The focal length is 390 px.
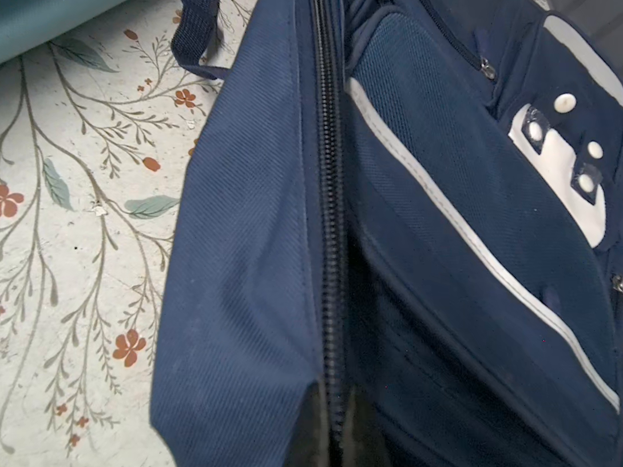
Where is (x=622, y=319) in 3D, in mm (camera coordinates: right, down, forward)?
(224, 57, 270)

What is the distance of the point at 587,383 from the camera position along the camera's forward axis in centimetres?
20.6

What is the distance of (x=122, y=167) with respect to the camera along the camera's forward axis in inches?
8.52

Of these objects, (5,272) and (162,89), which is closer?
(5,272)

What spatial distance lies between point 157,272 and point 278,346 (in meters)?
0.125

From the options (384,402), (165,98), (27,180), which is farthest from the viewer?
(165,98)

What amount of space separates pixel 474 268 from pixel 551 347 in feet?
0.207

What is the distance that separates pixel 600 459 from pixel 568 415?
0.031 meters

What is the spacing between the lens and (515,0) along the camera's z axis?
0.973ft

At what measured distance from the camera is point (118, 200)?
212 millimetres

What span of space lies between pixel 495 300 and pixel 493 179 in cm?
6.7

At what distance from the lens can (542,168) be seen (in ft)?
0.892

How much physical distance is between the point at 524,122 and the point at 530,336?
0.533 feet

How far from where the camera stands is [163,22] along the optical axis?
24.7cm

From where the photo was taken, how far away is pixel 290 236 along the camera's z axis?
11.4cm

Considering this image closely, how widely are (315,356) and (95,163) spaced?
17.6 cm

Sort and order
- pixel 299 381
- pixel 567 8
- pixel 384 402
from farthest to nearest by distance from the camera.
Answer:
1. pixel 567 8
2. pixel 384 402
3. pixel 299 381

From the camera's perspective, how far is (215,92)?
24.8 centimetres

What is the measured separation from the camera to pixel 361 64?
0.168 metres

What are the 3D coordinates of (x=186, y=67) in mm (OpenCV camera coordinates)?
(-78, -99, 240)

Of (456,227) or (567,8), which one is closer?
(456,227)

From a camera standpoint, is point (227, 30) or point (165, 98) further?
point (227, 30)

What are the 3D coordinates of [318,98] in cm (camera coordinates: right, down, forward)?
(0.2, -4.2, 12.4)
